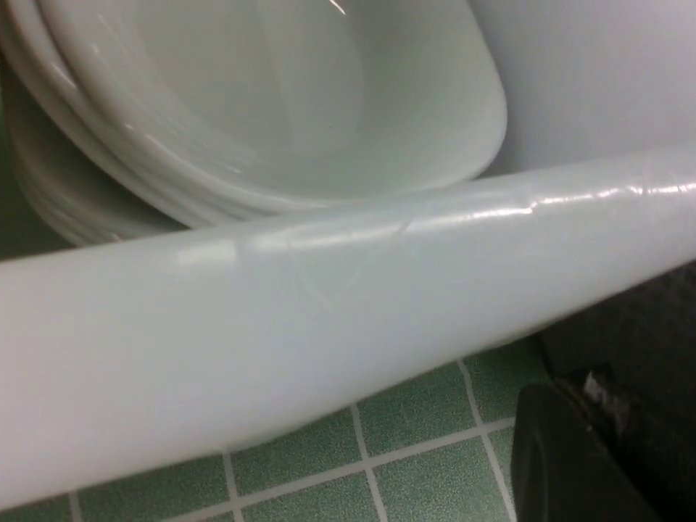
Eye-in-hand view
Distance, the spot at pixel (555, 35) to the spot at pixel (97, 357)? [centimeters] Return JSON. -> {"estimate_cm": 17.2}
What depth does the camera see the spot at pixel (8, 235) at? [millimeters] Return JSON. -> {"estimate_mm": 225}
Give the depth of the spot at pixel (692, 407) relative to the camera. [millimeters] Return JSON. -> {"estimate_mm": 284}
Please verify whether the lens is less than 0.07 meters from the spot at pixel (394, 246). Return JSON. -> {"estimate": false}
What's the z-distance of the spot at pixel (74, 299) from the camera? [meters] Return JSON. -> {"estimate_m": 0.086}
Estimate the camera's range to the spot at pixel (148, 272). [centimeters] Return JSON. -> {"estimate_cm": 8.9}
